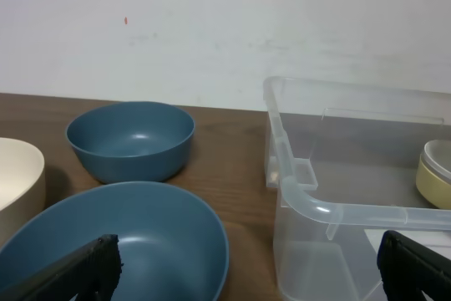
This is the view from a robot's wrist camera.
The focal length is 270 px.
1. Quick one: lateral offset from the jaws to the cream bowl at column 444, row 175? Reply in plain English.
The side-to-side move that centers the gripper on the cream bowl at column 444, row 175 is 25.1 cm to the right.
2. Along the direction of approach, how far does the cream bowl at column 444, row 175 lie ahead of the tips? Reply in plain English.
The gripper's remaining advance to be level with the cream bowl at column 444, row 175 is 21.8 cm.
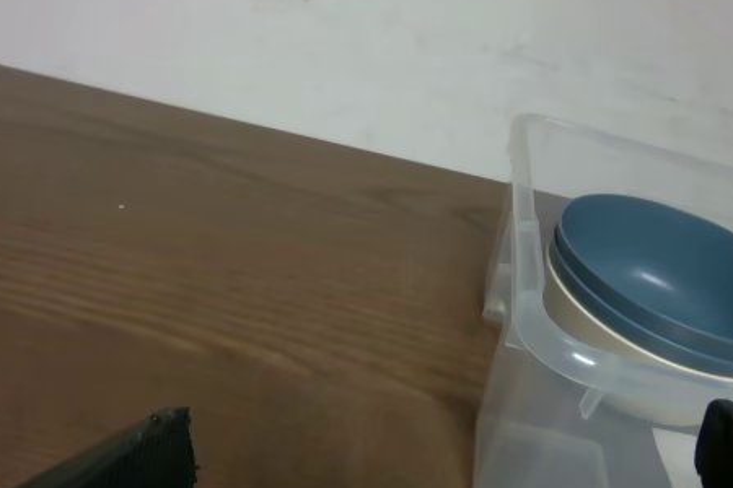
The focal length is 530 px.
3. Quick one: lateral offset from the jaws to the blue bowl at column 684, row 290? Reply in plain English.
The side-to-side move that centers the gripper on the blue bowl at column 684, row 290 is 18.6 cm to the right.
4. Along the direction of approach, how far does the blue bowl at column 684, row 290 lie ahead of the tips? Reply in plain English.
The gripper's remaining advance to be level with the blue bowl at column 684, row 290 is 26.7 cm.
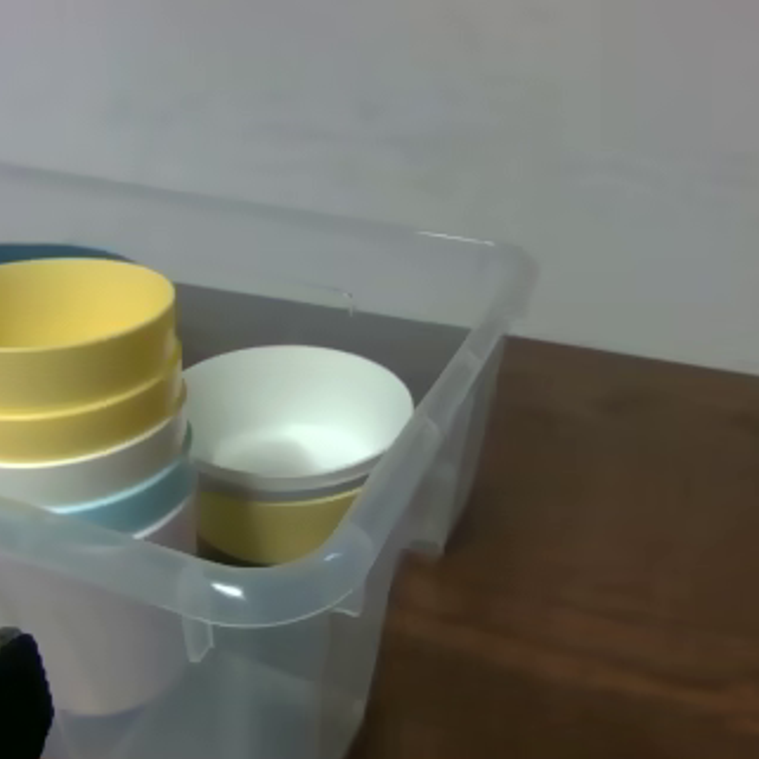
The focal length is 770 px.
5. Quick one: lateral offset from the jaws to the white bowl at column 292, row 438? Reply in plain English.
The side-to-side move that centers the gripper on the white bowl at column 292, row 438 is 5.8 cm to the left.
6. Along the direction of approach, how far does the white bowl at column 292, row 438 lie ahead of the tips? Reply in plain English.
The gripper's remaining advance to be level with the white bowl at column 292, row 438 is 27.8 cm.
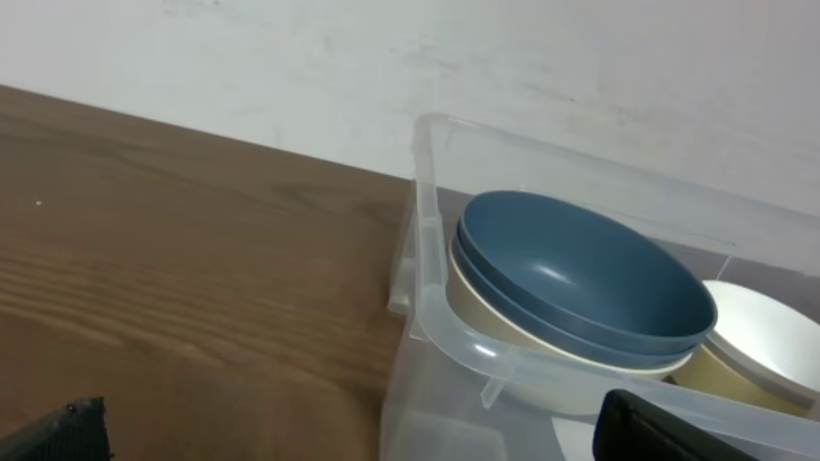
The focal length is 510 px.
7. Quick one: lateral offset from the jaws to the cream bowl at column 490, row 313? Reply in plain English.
The side-to-side move that centers the gripper on the cream bowl at column 490, row 313 is 8.8 cm to the right.
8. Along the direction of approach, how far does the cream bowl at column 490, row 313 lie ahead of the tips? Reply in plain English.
The gripper's remaining advance to be level with the cream bowl at column 490, row 313 is 18.1 cm.
